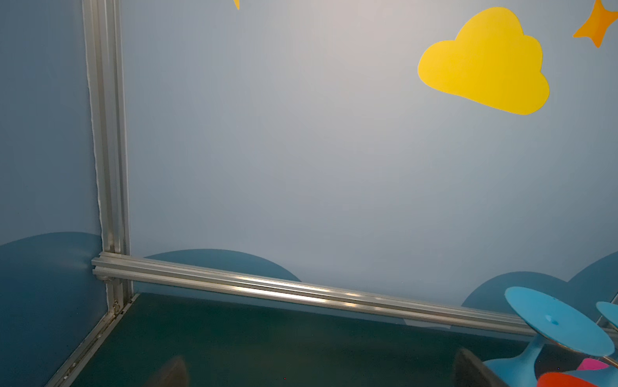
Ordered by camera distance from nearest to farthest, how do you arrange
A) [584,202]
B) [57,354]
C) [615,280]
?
[57,354] → [584,202] → [615,280]

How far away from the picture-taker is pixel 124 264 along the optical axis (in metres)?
0.470

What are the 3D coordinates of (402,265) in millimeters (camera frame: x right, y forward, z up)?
(207, 565, -150)

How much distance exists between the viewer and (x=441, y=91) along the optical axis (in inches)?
17.94

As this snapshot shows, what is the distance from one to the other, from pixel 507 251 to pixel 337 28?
0.558 m

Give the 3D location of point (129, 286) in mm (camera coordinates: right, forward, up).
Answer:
(-342, 506, -167)

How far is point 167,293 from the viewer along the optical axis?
1.723 feet

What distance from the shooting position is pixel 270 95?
0.443 metres

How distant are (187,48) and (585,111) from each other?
0.695 meters

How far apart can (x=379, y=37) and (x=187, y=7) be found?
0.285 metres

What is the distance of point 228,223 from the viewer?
50.8cm

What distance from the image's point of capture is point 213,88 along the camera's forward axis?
0.436 meters

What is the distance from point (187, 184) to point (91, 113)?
160 mm

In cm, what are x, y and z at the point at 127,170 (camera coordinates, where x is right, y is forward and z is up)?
(-30.9, 46.7, 3.4)

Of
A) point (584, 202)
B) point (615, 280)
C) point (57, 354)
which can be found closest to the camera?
point (57, 354)

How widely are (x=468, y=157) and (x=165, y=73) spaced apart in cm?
53.7

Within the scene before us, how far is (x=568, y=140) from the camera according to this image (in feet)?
1.632

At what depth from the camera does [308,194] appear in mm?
499

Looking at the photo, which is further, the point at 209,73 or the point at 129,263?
the point at 129,263

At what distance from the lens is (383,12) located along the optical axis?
0.416 meters

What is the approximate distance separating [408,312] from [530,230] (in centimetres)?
31.4

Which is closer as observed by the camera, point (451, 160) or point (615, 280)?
point (451, 160)

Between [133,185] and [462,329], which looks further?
[462,329]
